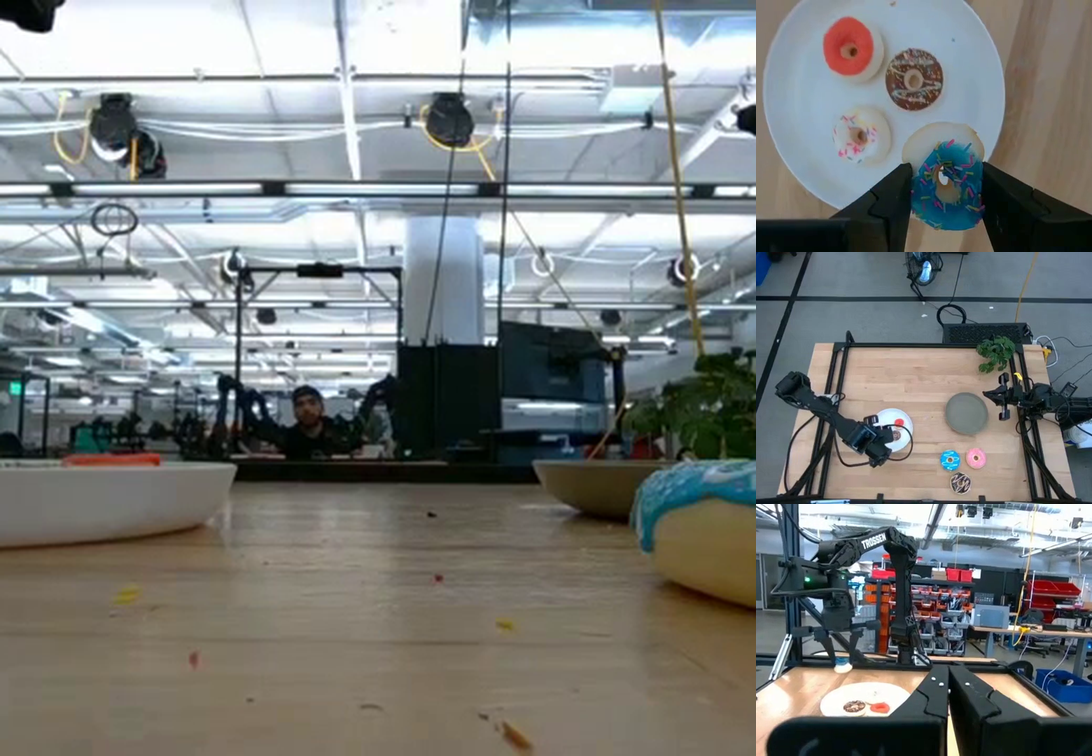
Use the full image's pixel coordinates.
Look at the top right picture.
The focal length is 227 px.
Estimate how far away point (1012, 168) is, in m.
0.199
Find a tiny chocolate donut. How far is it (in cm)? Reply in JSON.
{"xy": [914, 79], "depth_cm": 18.0}
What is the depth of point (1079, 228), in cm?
4.5
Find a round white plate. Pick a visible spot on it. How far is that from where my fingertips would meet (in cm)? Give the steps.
Where the fingertips would meet: at (941, 167), depth ≈ 11.0 cm
Round white plate: at (799, 91), depth ≈ 20.1 cm
Ahead = object depth - fingertip depth = 20.1 - 11.0 = 9.1 cm
Right of the fingertips ≈ -11.8 cm
Down from the fingertips ≈ -5.2 cm
Total distance = √(ahead² + right² + down²) = √(9.1² + (-11.8)² + (-5.2)²) = 15.8 cm
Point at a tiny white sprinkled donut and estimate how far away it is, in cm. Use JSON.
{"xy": [857, 134], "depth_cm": 19.1}
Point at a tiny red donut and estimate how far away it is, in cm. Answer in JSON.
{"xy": [850, 48], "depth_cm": 18.0}
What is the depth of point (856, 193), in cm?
20.2
